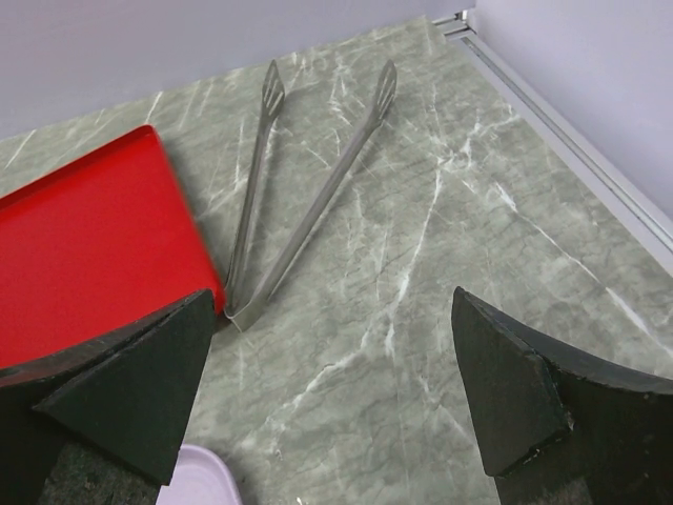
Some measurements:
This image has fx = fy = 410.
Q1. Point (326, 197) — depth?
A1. Approximately 335 millimetres.

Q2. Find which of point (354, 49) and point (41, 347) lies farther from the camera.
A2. Point (354, 49) sits farther back.

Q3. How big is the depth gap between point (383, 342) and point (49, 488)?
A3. By about 184 millimetres.

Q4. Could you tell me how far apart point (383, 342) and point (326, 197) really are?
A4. It comes to 134 millimetres.

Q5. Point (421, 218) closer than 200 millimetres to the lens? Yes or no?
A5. no

